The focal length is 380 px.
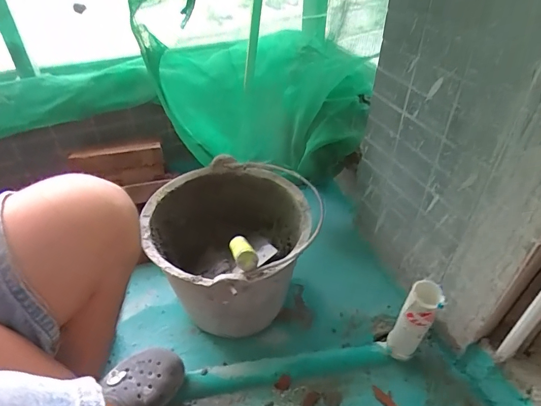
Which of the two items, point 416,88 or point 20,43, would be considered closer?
point 416,88

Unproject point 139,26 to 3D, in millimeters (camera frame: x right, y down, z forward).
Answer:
(-241, -326, 700)

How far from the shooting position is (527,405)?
0.616 m

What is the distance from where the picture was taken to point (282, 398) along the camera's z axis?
27.15 inches

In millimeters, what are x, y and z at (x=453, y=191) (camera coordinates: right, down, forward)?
(306, -19, 634)

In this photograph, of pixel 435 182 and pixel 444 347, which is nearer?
pixel 435 182

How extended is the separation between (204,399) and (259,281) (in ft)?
0.867

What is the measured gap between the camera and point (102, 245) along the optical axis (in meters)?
0.381

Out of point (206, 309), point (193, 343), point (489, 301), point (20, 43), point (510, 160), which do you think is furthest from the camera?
point (20, 43)

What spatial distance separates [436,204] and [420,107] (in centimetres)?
17.4

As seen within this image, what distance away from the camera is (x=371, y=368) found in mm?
733

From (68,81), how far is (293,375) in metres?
0.885

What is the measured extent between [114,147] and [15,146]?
0.251 meters

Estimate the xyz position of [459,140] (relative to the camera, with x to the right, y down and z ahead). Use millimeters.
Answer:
(293, -96, 589)

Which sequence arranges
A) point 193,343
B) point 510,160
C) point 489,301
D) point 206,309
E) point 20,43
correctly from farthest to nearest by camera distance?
point 20,43
point 193,343
point 206,309
point 489,301
point 510,160

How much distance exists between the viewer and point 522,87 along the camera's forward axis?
48.2 cm

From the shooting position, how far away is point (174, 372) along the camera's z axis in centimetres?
66.0

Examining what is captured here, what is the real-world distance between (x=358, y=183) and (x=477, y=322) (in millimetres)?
400

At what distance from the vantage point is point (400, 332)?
679 mm

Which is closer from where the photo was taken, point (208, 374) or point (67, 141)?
point (208, 374)

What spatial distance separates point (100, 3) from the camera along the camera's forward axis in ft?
2.954

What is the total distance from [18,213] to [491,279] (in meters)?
0.646

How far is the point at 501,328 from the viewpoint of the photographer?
66.0 cm
